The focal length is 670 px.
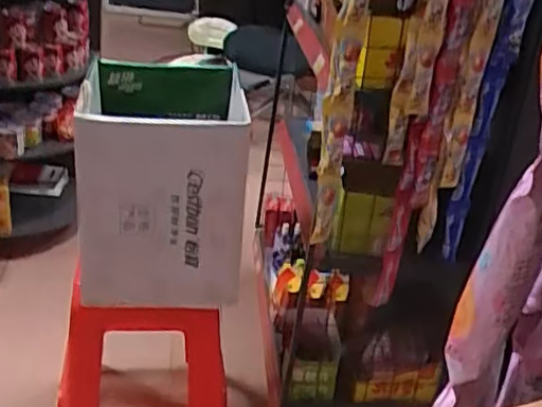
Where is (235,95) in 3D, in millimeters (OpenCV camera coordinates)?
(-59, -180, 1121)

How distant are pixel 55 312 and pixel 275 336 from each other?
2.345ft

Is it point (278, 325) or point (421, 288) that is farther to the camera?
point (278, 325)

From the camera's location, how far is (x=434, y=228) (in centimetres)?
113.3

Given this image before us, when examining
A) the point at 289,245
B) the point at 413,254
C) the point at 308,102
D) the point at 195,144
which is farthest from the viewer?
the point at 308,102

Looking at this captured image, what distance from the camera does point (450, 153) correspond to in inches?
42.19

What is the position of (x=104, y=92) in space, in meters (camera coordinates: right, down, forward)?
(-0.298, -0.198, 1.197)

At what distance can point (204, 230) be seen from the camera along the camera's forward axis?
42.02 inches

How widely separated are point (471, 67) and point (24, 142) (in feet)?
3.548

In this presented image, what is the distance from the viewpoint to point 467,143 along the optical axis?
1.057 meters

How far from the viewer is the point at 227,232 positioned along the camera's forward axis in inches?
42.29

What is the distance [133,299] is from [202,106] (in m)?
0.339

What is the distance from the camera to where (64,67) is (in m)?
1.692

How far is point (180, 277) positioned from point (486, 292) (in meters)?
0.795

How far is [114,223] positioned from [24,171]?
97.1 centimetres

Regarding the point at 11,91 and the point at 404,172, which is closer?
the point at 404,172

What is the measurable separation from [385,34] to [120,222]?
0.508 meters

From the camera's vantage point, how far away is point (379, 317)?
4.463ft

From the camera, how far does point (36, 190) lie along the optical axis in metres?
1.921

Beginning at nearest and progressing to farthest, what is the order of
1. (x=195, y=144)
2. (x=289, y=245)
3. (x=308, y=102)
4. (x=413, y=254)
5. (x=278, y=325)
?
(x=195, y=144), (x=413, y=254), (x=278, y=325), (x=289, y=245), (x=308, y=102)

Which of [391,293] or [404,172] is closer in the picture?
[404,172]

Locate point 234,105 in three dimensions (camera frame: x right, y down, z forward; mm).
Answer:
(-61, -162, 1112)

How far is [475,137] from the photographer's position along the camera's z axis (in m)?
1.081
